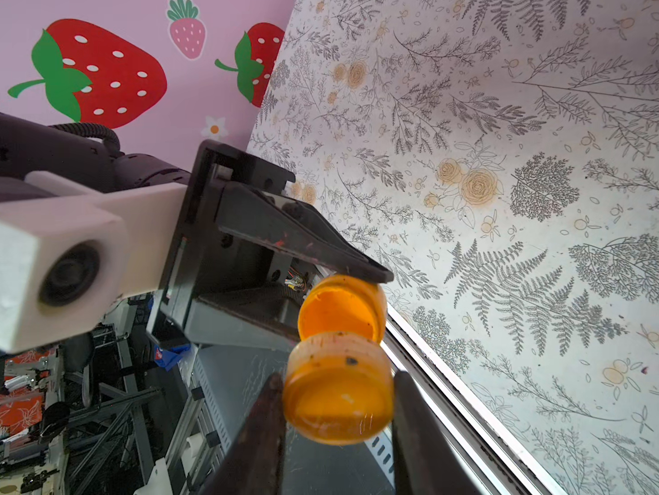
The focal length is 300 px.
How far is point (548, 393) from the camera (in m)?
0.287
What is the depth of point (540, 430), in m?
0.289
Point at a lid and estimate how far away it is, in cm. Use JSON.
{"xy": [337, 395], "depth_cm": 7.9}
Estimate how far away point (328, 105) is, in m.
0.520
